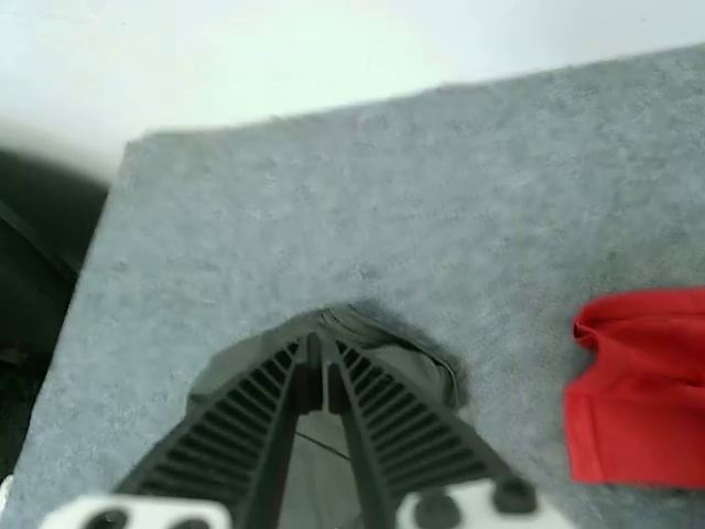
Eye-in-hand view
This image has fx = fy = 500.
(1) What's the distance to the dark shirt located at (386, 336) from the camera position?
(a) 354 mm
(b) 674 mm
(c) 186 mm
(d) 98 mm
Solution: a
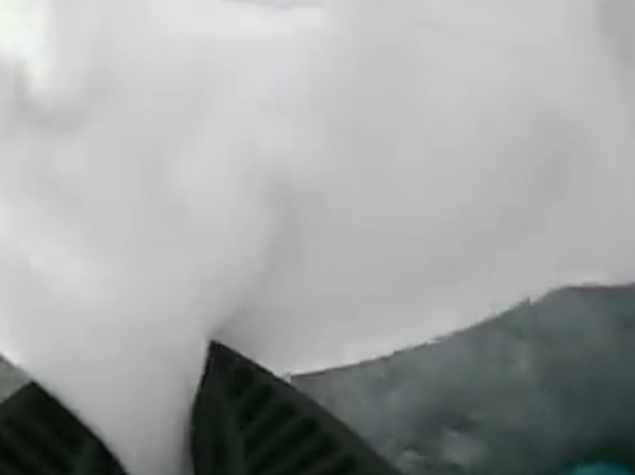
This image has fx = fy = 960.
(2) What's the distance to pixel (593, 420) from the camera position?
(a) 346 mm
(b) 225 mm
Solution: b
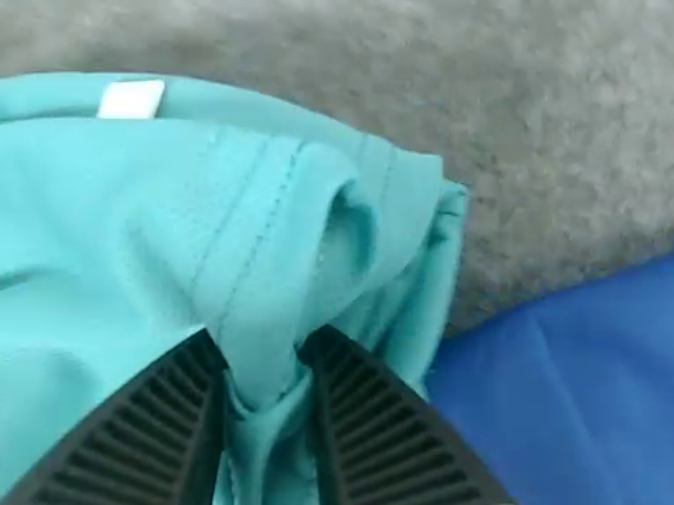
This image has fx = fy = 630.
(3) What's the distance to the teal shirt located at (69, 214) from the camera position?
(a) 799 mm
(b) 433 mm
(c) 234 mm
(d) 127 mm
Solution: d
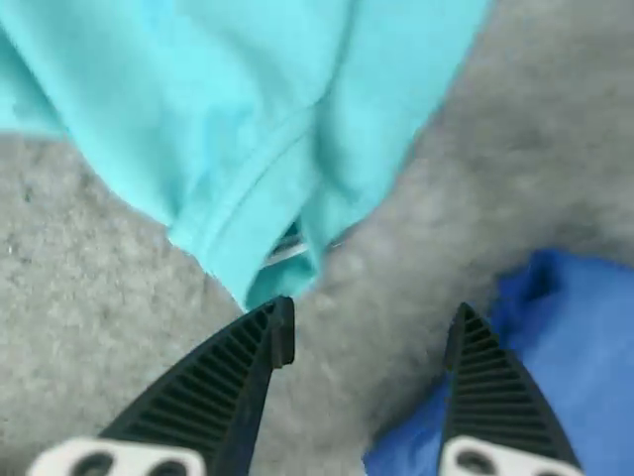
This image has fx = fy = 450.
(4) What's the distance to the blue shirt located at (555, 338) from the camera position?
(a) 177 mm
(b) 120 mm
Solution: a
